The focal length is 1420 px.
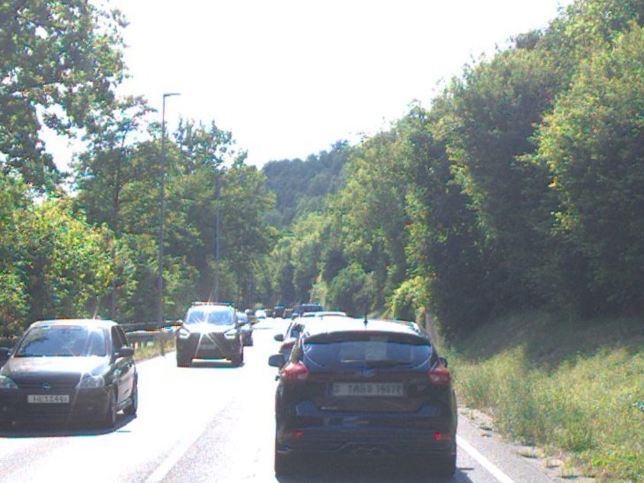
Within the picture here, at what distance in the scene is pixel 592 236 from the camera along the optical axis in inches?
1157

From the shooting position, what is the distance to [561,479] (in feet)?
43.6

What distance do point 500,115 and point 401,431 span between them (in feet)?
76.0

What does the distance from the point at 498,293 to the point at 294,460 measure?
3122cm

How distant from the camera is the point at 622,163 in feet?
91.8

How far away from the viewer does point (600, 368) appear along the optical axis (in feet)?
80.1

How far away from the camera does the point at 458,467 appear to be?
531 inches

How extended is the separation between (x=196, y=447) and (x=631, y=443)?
4991mm

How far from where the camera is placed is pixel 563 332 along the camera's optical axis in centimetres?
3224

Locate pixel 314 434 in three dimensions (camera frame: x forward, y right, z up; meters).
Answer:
(12.97, -0.08, -1.69)

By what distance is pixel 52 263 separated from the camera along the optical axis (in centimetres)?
4921

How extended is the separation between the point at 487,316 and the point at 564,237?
16.5 m

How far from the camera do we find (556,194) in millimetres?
31655

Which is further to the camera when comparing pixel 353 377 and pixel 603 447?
pixel 603 447

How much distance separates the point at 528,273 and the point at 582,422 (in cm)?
2236

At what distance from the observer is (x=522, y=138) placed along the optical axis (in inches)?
1366

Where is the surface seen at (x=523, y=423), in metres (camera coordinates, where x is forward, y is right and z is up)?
(17.83, 2.54, -2.19)

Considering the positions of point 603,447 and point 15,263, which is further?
point 15,263

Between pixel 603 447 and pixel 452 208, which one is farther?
pixel 452 208

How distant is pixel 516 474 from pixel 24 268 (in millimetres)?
35278

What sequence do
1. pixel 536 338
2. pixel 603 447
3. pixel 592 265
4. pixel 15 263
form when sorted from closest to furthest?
pixel 603 447
pixel 592 265
pixel 536 338
pixel 15 263

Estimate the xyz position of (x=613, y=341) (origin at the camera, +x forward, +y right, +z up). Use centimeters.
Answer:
(2705, 558, -182)

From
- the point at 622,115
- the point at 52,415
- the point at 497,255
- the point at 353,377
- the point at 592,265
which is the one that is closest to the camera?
the point at 353,377
